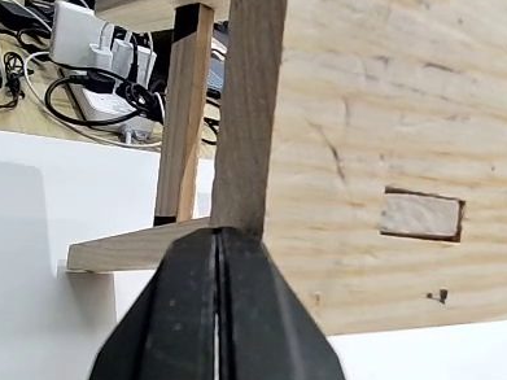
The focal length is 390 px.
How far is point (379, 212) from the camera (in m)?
0.11
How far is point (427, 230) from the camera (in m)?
0.12
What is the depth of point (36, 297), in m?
0.26
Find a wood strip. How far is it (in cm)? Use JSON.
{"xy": [193, 20], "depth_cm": 17.5}
